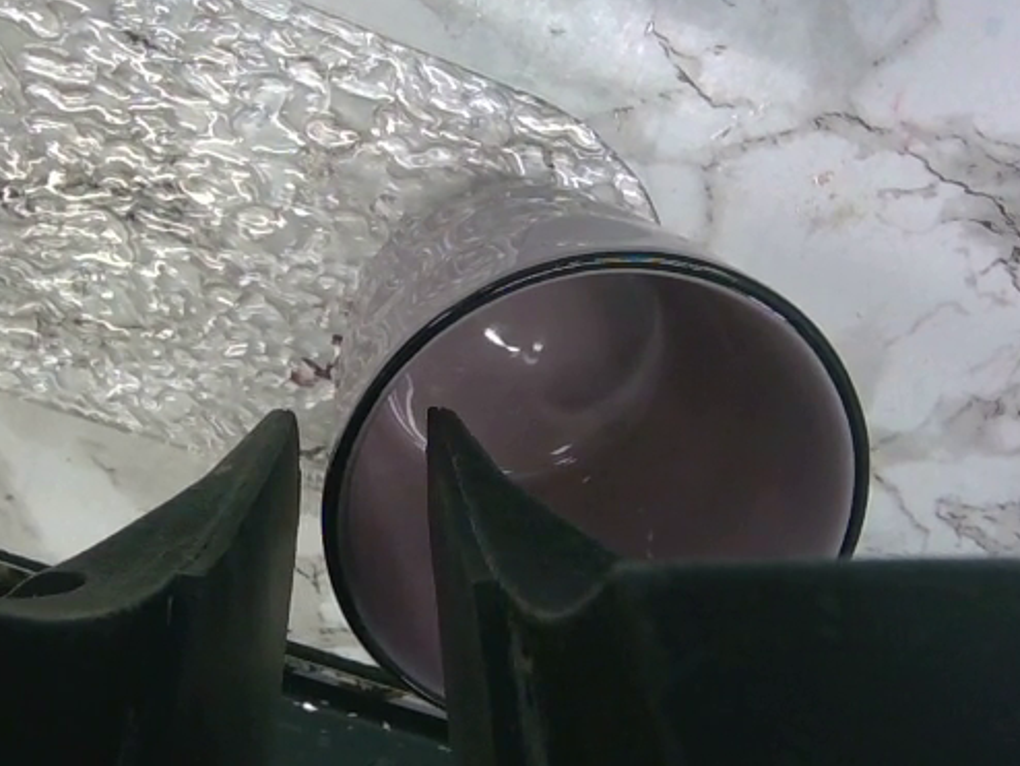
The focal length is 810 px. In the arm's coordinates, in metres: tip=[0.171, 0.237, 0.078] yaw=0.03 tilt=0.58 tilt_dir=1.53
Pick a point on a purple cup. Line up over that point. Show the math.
Purple cup: pixel (643, 387)
Where the gripper would land: (362, 431)
Error right in the image ≈ 0.071 m
Error up in the image ≈ -0.013 m (as if seen from straight overhead; perspective puts the point's pixel above the landing spot)
Image right, in the arm's axes = (cos(yaw), sin(yaw)) = (cos(0.03), sin(0.03)) = (1.000, 0.030)
Image up, in the arm's axes = (-sin(yaw), cos(yaw)) = (-0.030, 1.000)
Move = error right · image right + error up · image up = 0.071 · (1.000, 0.030) + (-0.013) · (-0.030, 1.000) = (0.071, -0.011) m
New position = tip + move = (0.171, 0.237) + (0.071, -0.011) = (0.242, 0.226) m
Length of the move = √(0.071² + (-0.011)²) = 0.072 m
Lined up before moving (within 0.02 m)? 0.072 ≥ 0.02, so no
